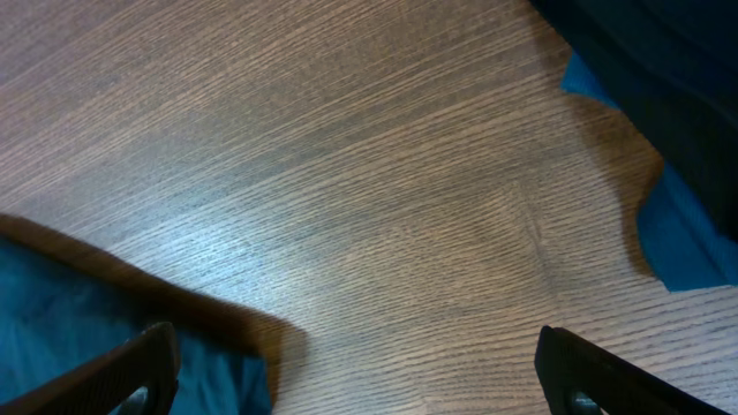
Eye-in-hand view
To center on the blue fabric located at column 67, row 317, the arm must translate left.
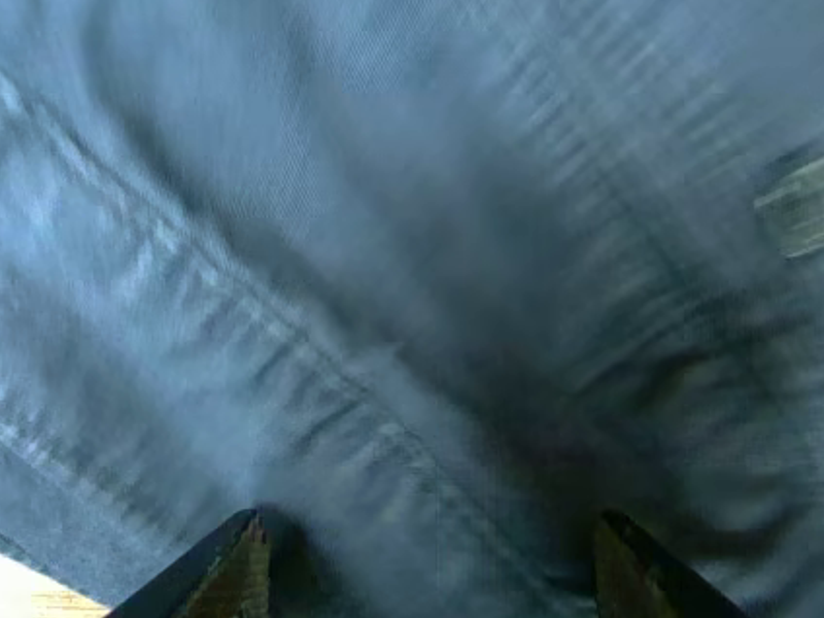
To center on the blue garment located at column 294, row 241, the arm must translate left.
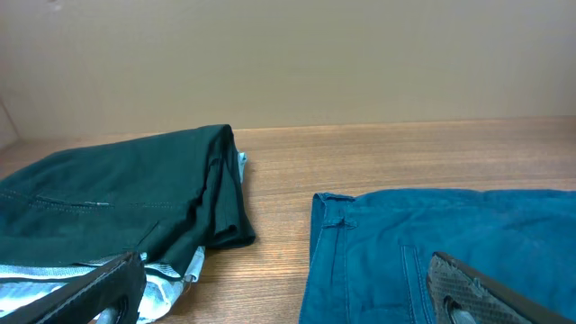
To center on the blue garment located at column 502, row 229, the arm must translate right.
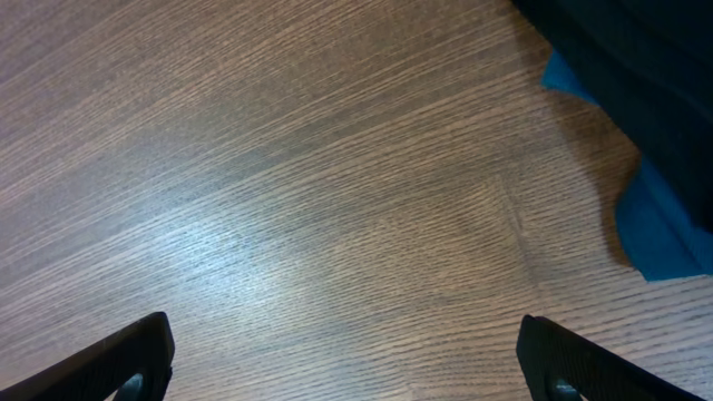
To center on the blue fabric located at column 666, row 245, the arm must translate right.
